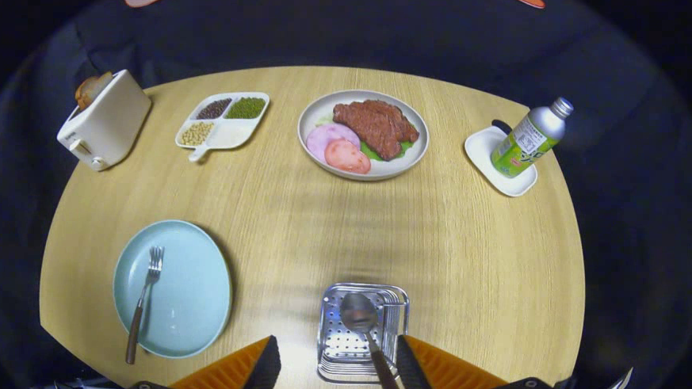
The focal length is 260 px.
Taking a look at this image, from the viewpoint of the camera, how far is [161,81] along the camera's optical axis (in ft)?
2.025

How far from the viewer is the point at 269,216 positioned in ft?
1.092

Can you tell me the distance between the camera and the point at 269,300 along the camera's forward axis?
0.908 ft

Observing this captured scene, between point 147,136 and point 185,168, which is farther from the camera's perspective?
point 147,136

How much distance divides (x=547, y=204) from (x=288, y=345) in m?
0.492

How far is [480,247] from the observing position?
0.323 meters

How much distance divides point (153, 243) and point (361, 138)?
1.164 feet

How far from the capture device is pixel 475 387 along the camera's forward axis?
6.4 cm

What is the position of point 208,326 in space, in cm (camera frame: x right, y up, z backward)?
(-17.1, -17.9, -24.7)

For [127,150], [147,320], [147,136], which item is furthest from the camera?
[147,136]

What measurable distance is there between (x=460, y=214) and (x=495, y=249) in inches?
3.10

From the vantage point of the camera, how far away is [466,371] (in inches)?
3.07

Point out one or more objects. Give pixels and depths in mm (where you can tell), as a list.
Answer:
- wire cutlery holder (395, 303)
- light-blue plate (185, 314): 254 mm

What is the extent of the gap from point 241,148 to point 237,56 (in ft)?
1.312

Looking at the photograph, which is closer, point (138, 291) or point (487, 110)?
point (138, 291)

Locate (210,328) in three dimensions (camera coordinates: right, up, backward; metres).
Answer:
(-0.168, -0.180, -0.245)

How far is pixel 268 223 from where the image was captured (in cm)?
32.9

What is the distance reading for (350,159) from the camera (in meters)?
0.367
